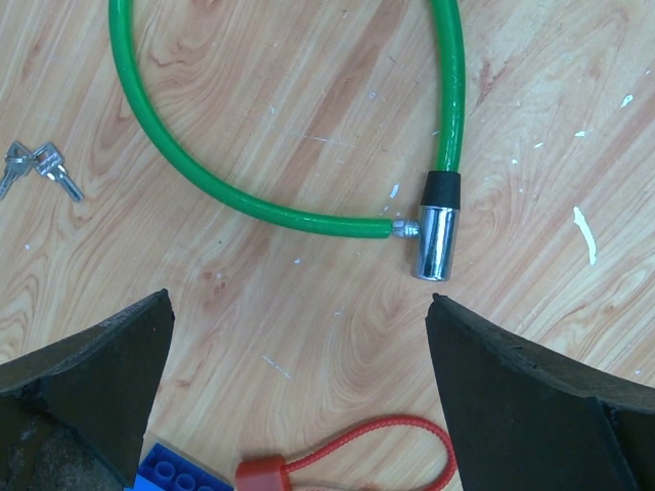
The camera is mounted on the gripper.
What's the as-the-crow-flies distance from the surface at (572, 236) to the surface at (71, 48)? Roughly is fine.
0.31 m

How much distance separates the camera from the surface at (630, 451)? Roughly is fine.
0.06 m

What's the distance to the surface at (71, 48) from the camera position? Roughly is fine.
0.26 m

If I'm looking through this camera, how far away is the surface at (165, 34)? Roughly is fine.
0.25 m

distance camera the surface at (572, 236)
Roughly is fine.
0.25 m

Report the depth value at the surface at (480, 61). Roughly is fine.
0.24 m

